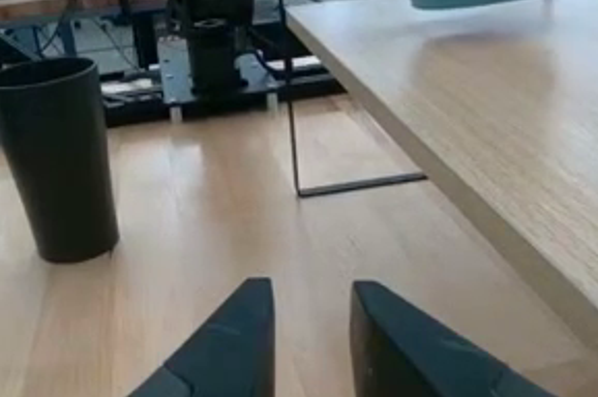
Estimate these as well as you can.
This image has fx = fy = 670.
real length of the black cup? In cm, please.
14.6 centimeters

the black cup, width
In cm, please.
6.5 centimeters

